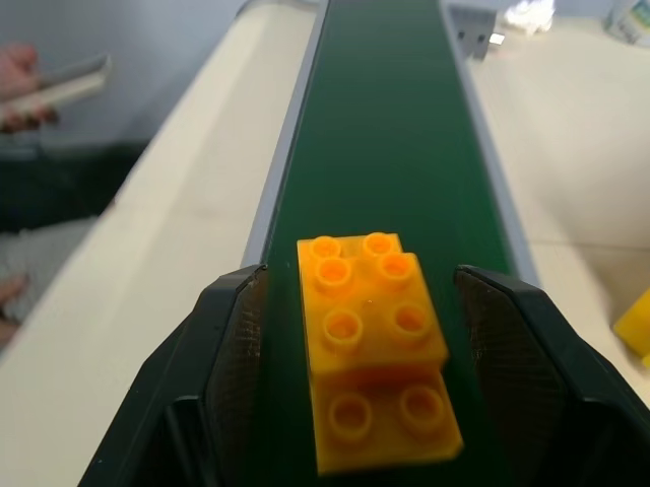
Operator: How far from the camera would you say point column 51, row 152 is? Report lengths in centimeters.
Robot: About 83.0 cm.
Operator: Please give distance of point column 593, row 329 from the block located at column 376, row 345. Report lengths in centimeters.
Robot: About 15.9 cm.
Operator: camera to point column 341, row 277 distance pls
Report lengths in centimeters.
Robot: About 10.3 cm.
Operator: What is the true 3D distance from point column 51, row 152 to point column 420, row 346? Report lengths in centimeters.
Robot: About 97.0 cm.
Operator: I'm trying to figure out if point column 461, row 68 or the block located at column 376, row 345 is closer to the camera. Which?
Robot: The block located at column 376, row 345.
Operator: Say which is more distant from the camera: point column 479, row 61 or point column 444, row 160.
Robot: Point column 479, row 61.
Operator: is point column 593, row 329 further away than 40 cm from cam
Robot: No.
